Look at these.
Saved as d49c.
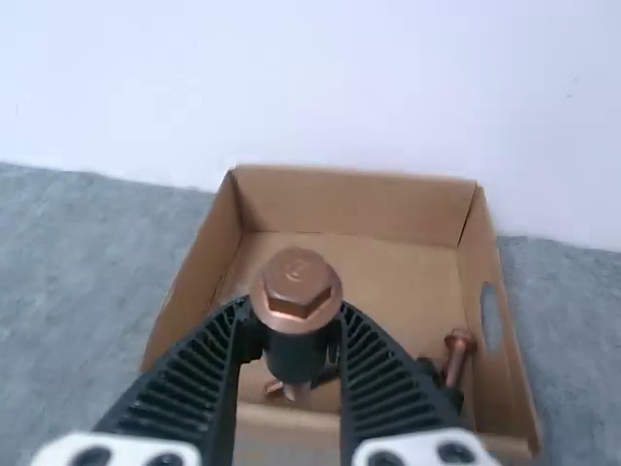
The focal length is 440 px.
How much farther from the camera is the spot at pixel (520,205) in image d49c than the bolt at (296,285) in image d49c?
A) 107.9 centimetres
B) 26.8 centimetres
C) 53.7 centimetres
B) 26.8 centimetres
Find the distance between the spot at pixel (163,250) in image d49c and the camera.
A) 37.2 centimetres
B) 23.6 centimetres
A) 37.2 centimetres
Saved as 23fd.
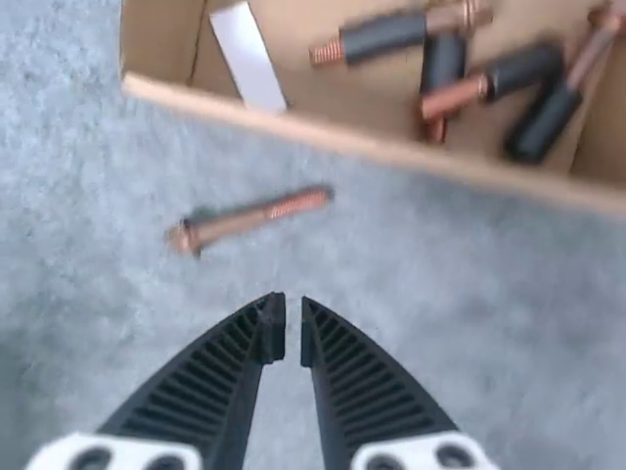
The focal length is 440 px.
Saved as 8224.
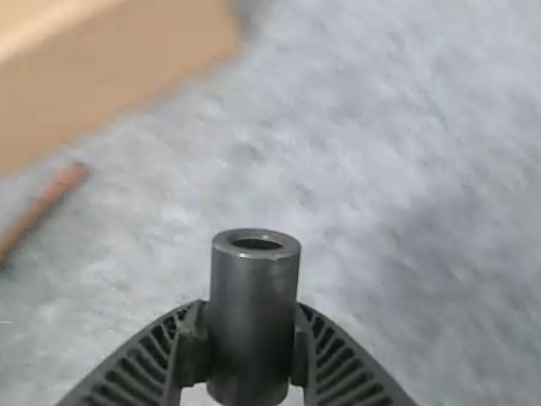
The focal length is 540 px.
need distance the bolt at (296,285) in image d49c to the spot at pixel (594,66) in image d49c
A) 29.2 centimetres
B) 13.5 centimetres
A) 29.2 centimetres
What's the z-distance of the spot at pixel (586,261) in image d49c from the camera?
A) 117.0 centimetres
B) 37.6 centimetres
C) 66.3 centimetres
B) 37.6 centimetres
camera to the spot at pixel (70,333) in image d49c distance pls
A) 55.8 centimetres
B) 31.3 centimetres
B) 31.3 centimetres
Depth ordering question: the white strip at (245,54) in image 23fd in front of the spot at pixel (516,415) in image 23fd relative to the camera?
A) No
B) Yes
B) Yes
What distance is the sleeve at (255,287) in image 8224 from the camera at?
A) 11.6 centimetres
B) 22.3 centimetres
A) 11.6 centimetres
